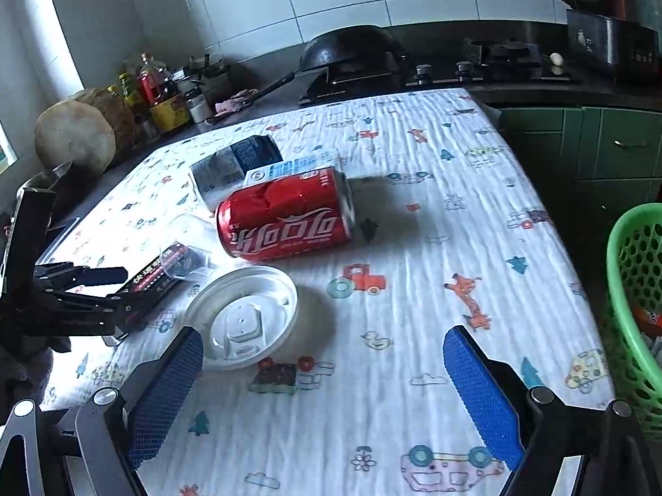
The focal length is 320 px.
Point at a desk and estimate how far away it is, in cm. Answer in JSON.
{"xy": [427, 252], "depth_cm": 25.2}
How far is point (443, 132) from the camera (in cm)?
41.6
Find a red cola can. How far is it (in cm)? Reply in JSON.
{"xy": [288, 221], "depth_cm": 25.3}
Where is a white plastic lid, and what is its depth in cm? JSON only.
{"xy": [243, 316], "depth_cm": 25.0}
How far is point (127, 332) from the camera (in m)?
0.26
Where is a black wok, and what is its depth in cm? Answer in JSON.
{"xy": [348, 45], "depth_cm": 77.5}
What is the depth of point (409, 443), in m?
0.15
